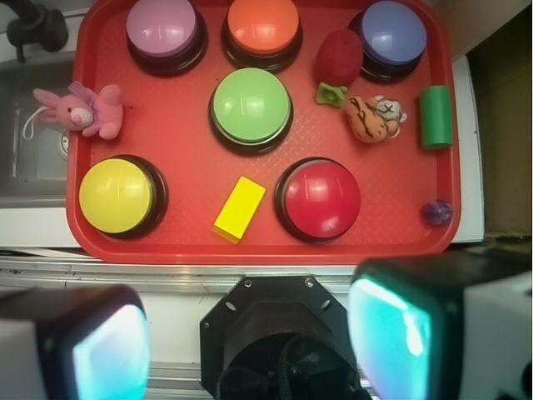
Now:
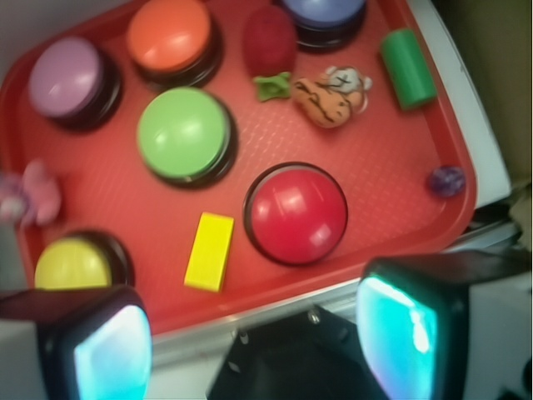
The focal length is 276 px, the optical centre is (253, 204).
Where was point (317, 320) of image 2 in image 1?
[310, 285]
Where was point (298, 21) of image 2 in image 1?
[367, 50]
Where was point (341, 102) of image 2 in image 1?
[382, 124]
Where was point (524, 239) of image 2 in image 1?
hidden
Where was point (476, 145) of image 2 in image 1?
[468, 194]
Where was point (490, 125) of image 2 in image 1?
[483, 182]
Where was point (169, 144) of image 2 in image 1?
[234, 111]
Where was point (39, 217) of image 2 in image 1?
[101, 133]
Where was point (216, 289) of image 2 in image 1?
[238, 239]
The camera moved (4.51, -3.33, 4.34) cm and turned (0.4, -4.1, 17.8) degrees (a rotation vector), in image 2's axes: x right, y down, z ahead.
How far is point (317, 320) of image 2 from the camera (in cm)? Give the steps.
Same point in image 1: (310, 285)
Lens distortion: small
Corrected for the turn = (310, 285) rotated by (-0.4, 4.1, -17.8) degrees = (354, 264)
Parallax in y = 264 - 320 = -56 px
Pixels from centre = 264 - 204 = 60 px
Depth = (focal length × move down - pixels from centre × move ahead) / parallax = (276 × (-3.33) - 60 × 4.34) / (-56) = (-919.08 - 260.4) / (-56) = -1179.48 / (-56) = 21.1 cm
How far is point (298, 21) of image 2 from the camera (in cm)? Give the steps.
Same point in image 1: (367, 50)
Lens distortion: too large to triangulate
Depth ≈ 22.3 cm
